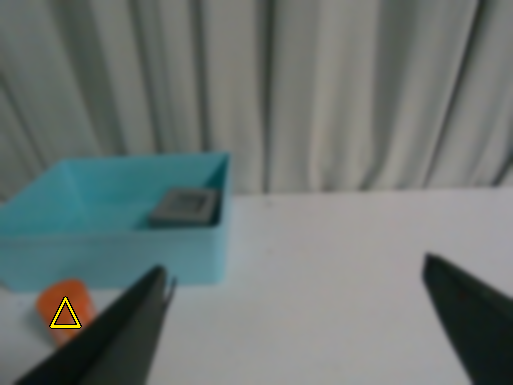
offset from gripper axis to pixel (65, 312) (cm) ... left: 20.1, down: 19.2
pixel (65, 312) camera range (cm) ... 31.9
